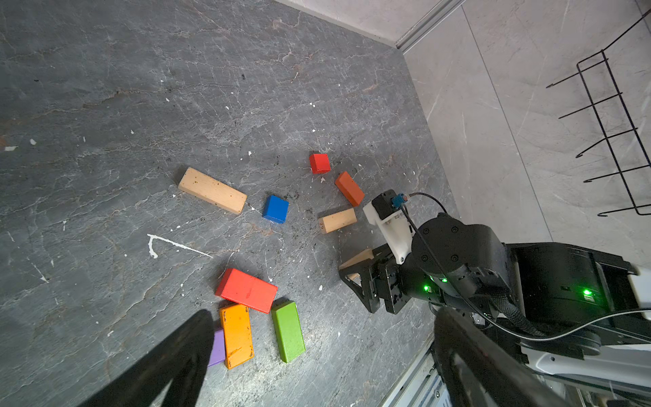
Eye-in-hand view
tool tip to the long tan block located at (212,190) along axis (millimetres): 192
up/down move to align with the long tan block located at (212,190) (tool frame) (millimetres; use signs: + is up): -35
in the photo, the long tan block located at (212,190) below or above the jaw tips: above
